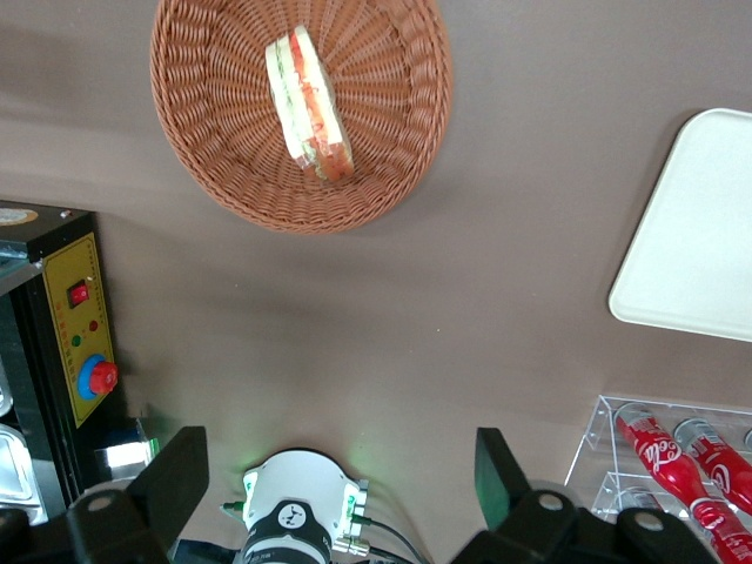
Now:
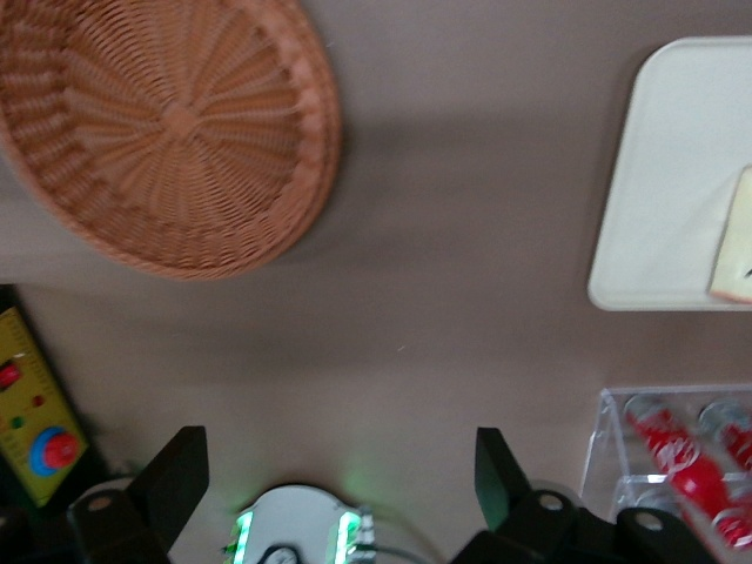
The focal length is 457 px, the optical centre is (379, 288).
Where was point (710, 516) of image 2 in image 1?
[687, 502]
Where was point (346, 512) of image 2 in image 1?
[348, 484]
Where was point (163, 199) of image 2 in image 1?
[268, 157]
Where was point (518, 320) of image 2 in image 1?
[544, 320]
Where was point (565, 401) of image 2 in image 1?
[567, 401]
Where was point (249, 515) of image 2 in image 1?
[255, 474]
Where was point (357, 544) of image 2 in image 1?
[353, 515]
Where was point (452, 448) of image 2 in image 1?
[459, 433]
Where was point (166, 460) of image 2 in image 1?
on the gripper
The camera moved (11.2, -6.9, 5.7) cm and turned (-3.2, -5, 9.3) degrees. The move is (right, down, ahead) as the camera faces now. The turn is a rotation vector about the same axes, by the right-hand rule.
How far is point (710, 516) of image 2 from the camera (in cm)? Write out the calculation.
Match in image 1: (687, 502)
Lens distortion: small
With the camera's turn undone = (687, 502) rotated by (3.2, 5, -9.3) degrees = (772, 427)
Shift in y = 427 - 516 = -89 px
Pixels from centre = 427 - 288 = 139 px
Depth = (focal length * move down - pixels from centre * move ahead) / shift = (457 * (-6.9) - 139 * 5.7) / (-89) = (-3153.3 - 792.3) / (-89) = -3945.6 / (-89) = 44.3 cm
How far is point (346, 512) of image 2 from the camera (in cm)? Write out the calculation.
Match in image 1: (348, 484)
Lens distortion: small
With the camera's turn undone = (348, 484) rotated by (3.2, 5, -9.3) degrees = (417, 454)
Shift in x = 417 - 346 = 71 px
Pixels from centre = 417 - 379 = 38 px
Depth = (focal length * move right - pixels from centre * move ahead) / shift = (457 * 11.2 - 38 * 5.7) / 71 = (5118.4 - 216.6) / 71 = 4901.8 / 71 = 69.0 cm
